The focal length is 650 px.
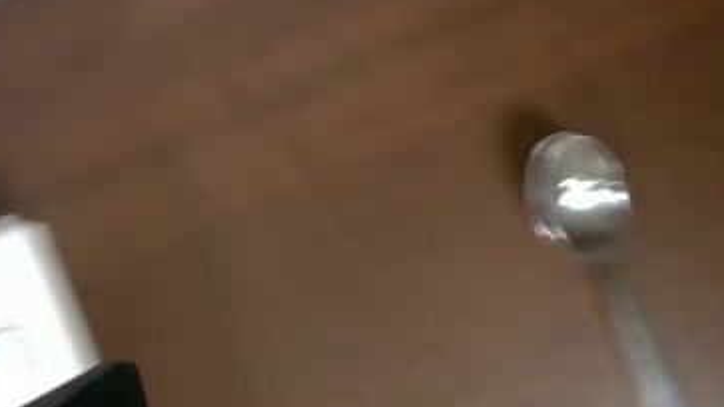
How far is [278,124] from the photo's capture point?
328mm

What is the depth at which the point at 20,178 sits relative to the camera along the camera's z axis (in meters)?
0.328

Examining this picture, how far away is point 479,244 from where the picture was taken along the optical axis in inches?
12.59

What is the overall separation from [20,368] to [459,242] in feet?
0.681

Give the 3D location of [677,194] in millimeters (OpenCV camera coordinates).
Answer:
(164, -4, 319)

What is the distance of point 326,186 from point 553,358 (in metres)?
0.140

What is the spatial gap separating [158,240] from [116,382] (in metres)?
0.238

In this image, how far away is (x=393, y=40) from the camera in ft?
1.084

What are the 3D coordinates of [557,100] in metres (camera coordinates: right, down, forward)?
(0.102, -0.053, 0.325)

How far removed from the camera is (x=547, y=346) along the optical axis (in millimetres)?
315

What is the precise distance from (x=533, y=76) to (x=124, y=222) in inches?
8.42

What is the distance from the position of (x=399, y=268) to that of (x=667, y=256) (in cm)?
13.7

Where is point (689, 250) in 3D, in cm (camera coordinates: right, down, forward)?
(16.8, 2.5, 31.7)

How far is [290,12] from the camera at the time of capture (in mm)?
333

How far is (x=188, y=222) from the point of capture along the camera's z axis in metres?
0.325

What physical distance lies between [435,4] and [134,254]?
0.632ft

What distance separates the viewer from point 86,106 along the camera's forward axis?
331mm

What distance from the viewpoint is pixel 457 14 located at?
13.01 inches
